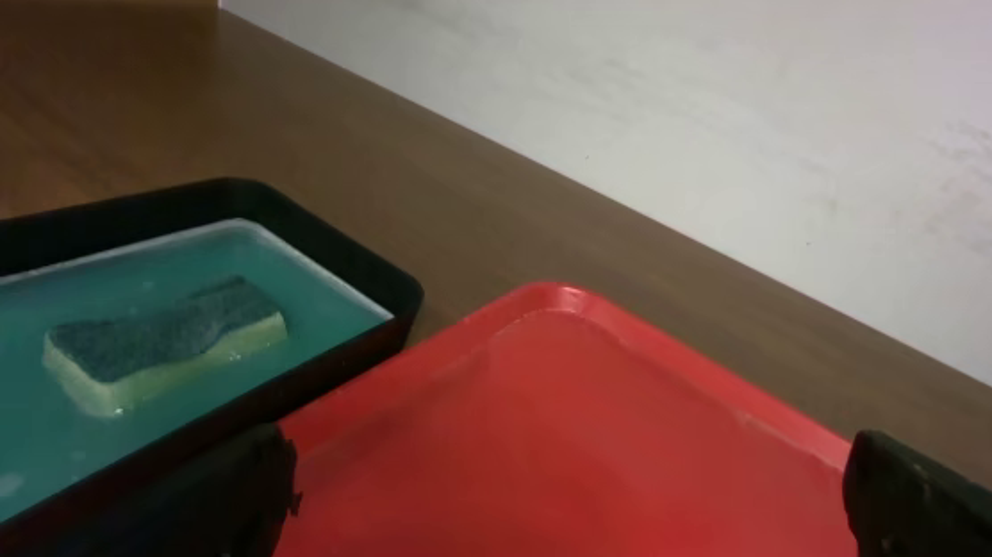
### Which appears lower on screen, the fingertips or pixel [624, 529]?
Pixel [624, 529] is lower in the picture.

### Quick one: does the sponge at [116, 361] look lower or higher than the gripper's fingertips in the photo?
In the photo, the sponge at [116, 361] appears higher than the gripper's fingertips.

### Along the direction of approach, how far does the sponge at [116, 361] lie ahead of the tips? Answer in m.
0.151 metres along the approach axis.

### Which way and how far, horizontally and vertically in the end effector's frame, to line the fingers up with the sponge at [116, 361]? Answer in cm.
Move the gripper 21.4 centimetres left and 9.3 centimetres down.

